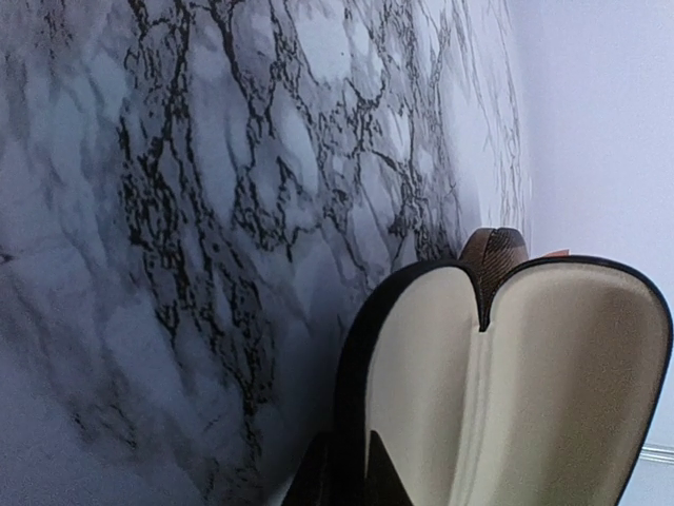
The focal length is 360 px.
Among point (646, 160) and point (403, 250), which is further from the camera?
point (646, 160)

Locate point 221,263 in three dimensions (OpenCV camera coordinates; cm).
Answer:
(-2.4, 0.1, 6.6)

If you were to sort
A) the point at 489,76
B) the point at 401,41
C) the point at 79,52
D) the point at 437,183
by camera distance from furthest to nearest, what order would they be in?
the point at 489,76 → the point at 437,183 → the point at 401,41 → the point at 79,52

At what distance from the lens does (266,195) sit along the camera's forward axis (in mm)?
74

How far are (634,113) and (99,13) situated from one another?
481 millimetres

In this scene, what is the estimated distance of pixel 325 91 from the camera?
3.33 inches

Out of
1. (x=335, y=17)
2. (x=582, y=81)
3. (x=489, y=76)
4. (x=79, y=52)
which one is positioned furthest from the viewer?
(x=582, y=81)

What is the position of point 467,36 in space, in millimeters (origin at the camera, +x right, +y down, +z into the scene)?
(73, -132, 173)

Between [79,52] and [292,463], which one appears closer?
[79,52]

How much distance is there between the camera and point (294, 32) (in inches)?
2.85

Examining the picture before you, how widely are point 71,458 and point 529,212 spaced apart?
464 millimetres

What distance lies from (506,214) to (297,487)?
0.269 meters

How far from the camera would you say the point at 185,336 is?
6.1cm

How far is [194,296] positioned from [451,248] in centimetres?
13.4

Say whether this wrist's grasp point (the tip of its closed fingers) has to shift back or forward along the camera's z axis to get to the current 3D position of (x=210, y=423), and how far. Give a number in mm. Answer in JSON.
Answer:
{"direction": "back", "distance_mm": 27}

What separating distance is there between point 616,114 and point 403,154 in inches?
15.10

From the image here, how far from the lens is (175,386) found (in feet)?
0.194

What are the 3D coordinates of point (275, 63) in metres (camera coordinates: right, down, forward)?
(-0.015, -0.043, 0.070)

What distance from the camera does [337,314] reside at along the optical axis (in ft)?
0.323

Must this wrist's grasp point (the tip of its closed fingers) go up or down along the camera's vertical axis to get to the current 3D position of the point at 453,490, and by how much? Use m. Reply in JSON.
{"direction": "down", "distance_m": 0.049}

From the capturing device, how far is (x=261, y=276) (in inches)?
2.95

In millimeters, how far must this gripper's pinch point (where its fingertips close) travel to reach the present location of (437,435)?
48

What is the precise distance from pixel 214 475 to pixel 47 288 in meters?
0.054

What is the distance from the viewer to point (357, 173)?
9.9cm

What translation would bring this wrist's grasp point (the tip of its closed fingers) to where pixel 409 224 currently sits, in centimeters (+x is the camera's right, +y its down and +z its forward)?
(2.3, -6.6, 3.5)

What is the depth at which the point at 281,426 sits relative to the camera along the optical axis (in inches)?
3.31

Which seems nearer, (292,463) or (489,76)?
(292,463)
